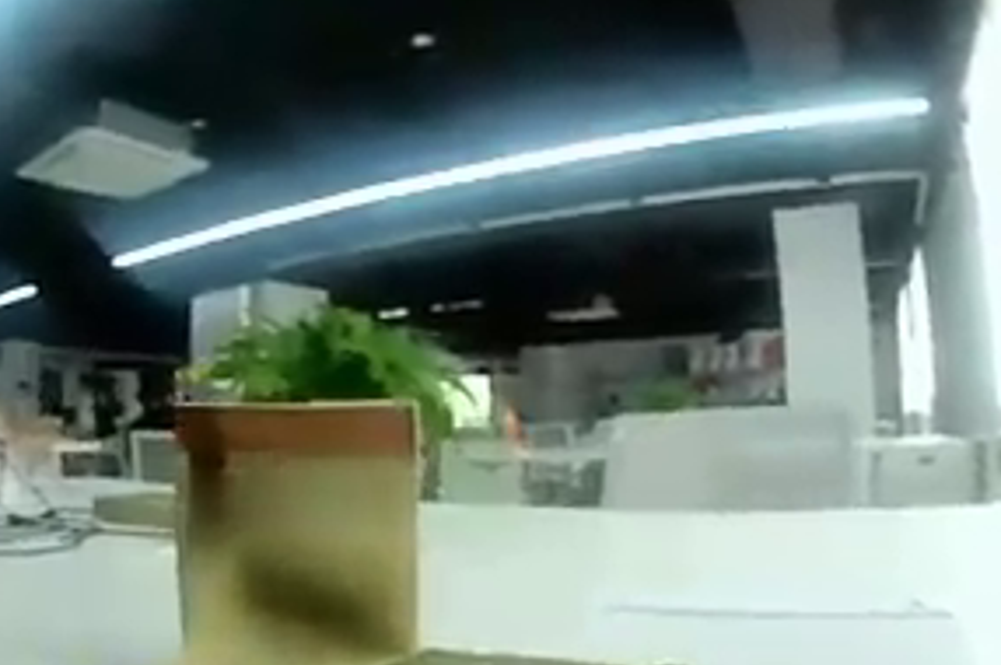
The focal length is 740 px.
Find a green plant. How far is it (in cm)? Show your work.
Pixel: (337, 351)
Endpoints: (228, 340), (451, 387)
Size in the image = √((451 − 228)² + (387 − 340)²) = 228 px
True size ≈ 31.6 cm
Distance from the camera = focal length × true size / size in the image = 740 × 31.6 / 228 = 102.6 cm
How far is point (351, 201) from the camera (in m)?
4.584
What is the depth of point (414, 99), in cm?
373.4
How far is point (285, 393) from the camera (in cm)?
94.1
